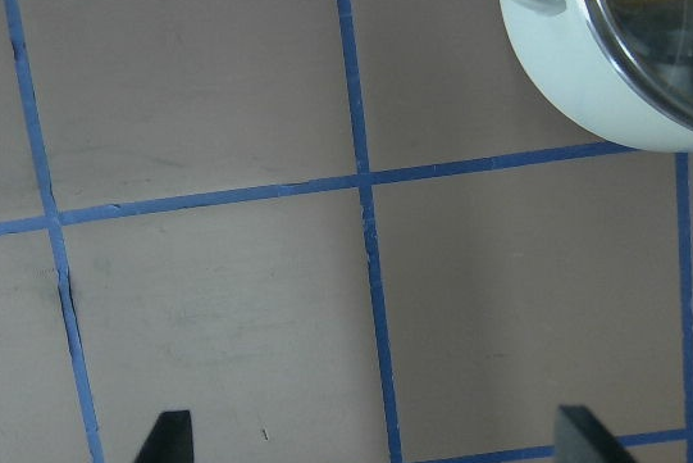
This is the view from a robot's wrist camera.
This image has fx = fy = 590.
to point at the pot seen at 577,64 how must the gripper move in left right and up down
Answer: right by 13.3 cm and up by 12.0 cm
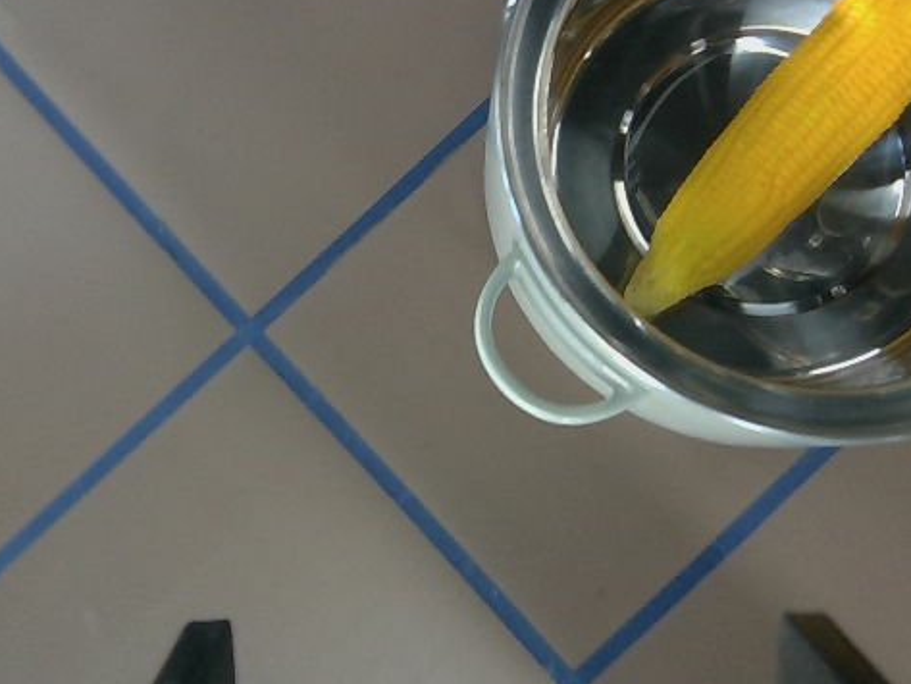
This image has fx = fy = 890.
to point at the pot seen at 578,411 how must the gripper move in left right and up down
Answer: right by 4.2 cm and up by 0.6 cm
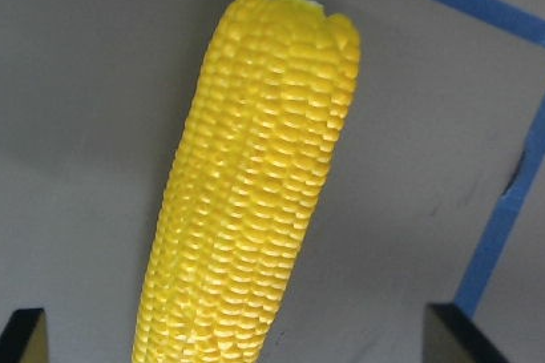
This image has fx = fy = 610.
to point at the corn how must the gripper move in left right and up down
Answer: right by 1.4 cm and up by 2.9 cm
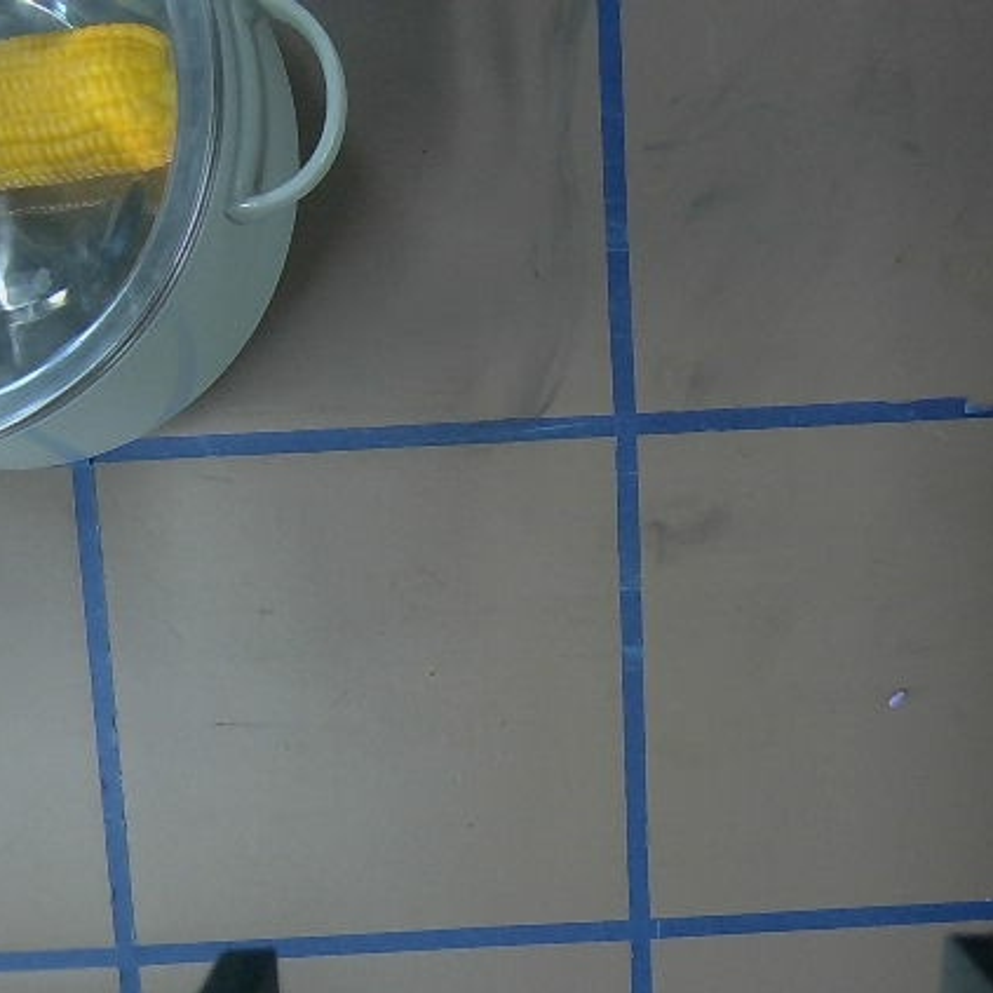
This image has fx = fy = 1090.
to point at the corn how must the gripper move in left right and up down
Answer: left by 19.7 cm and up by 19.9 cm
